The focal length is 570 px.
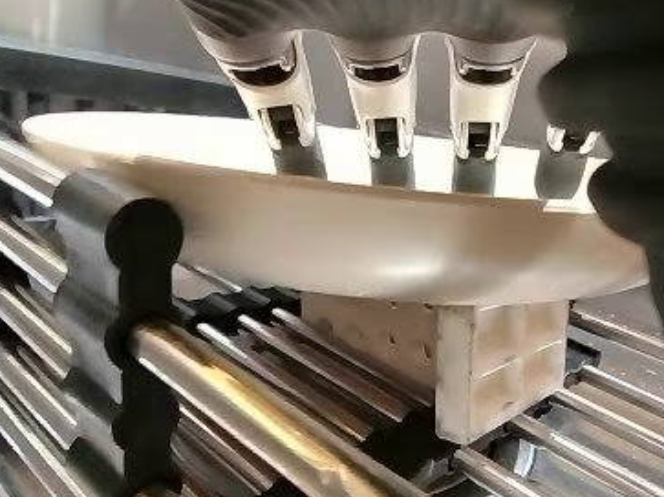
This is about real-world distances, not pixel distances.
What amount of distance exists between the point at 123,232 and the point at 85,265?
0.015m

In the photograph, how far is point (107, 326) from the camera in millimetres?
122

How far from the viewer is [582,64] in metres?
0.060

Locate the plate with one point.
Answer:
(310, 236)

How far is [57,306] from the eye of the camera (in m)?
0.135

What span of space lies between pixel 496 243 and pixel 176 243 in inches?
2.61

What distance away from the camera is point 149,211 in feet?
0.390

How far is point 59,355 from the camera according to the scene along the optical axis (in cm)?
16.5

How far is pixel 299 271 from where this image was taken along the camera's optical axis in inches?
4.82

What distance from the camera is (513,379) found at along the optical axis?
0.168 metres

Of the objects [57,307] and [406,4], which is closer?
[406,4]

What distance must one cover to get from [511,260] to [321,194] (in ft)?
0.142

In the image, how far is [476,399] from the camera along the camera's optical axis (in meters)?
0.160

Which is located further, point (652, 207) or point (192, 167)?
point (192, 167)

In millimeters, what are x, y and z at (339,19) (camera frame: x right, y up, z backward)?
(2, 36, -95)

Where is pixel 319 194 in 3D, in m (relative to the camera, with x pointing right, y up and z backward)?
(-0.002, 0.010, -0.111)

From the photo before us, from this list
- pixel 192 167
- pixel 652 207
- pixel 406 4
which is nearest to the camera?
pixel 652 207

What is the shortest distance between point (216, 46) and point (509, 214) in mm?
64
